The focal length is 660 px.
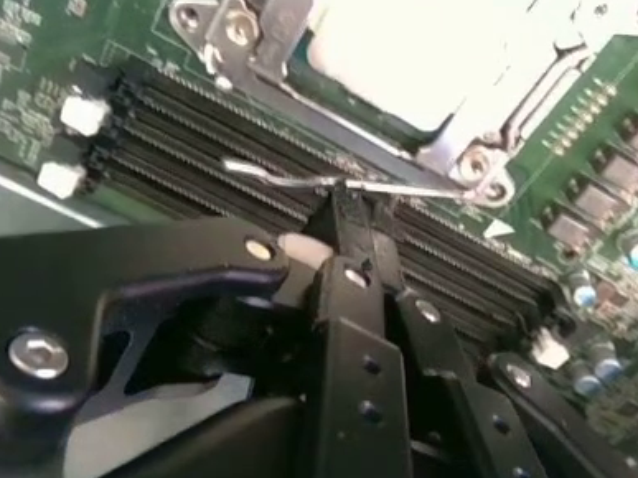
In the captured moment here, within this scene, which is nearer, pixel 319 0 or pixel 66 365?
pixel 66 365

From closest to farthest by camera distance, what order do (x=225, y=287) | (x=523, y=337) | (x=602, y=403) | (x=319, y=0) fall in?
1. (x=225, y=287)
2. (x=319, y=0)
3. (x=523, y=337)
4. (x=602, y=403)

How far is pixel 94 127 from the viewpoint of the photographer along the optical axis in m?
0.161

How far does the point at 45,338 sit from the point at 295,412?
1.29 inches

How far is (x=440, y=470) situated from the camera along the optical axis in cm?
8.8

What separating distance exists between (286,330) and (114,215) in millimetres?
98

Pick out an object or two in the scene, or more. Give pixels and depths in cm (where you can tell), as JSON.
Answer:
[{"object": "thin wire lever", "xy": [277, 182]}, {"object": "cpu cover", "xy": [506, 98], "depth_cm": 16.3}]

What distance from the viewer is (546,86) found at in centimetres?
16.3

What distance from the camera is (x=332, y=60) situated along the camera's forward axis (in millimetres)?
158

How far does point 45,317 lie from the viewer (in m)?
0.074

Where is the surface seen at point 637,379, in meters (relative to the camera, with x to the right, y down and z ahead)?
(0.108, 0.048, 0.221)

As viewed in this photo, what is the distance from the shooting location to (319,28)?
15.4 cm

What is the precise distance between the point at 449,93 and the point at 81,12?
92mm

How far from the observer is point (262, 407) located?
8.4 centimetres

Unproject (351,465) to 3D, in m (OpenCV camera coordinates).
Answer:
(0.004, 0.025, 0.071)

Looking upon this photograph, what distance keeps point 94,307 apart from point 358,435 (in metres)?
0.036

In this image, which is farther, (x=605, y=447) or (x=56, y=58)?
(x=56, y=58)

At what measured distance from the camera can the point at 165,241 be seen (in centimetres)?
10.0
